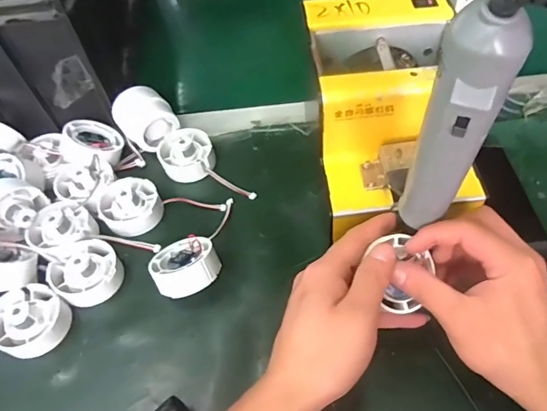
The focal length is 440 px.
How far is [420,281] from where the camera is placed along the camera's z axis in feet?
0.899

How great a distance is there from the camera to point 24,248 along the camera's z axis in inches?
16.23

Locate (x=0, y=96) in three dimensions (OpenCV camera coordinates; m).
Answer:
(-0.269, -0.109, 0.480)

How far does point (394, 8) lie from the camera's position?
1.180 ft

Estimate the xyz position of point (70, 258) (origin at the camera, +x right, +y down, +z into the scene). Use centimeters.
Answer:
(-17.1, 4.6, 39.7)

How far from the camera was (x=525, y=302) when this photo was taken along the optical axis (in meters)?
0.246

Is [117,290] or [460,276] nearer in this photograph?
[460,276]

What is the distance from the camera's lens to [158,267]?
377 millimetres

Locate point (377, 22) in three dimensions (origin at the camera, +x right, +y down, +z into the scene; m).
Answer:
(0.087, -0.149, 0.357)

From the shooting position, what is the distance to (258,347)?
0.335 meters

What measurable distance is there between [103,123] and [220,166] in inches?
5.25

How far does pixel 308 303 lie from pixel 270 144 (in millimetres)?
250

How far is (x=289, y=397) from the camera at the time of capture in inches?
9.64

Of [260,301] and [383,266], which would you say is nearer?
[383,266]

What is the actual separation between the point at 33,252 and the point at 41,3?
21.0 cm

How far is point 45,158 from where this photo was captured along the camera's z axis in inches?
18.67

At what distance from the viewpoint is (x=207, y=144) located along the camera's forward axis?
1.546 feet

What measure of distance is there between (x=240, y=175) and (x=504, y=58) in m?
0.321

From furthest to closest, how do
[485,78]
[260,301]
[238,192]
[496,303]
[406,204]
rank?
1. [238,192]
2. [260,301]
3. [406,204]
4. [496,303]
5. [485,78]

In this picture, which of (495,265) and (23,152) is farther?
(23,152)

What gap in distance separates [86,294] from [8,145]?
0.627ft

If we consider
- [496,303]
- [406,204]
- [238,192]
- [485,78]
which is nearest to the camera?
[485,78]

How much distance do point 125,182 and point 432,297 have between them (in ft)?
1.041
